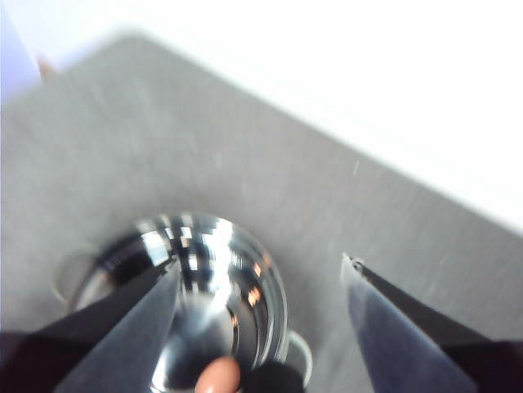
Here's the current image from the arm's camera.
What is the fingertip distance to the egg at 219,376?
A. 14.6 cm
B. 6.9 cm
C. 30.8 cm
C.
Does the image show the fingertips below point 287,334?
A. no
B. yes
A.
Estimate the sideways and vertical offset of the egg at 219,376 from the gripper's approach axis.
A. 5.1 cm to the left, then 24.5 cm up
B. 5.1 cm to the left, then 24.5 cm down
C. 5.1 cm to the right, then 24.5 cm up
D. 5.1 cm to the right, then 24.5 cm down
B.
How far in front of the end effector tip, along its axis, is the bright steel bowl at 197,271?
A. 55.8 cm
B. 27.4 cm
B.
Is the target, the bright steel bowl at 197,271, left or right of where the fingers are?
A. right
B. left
B.
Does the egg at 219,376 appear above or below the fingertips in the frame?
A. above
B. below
B.
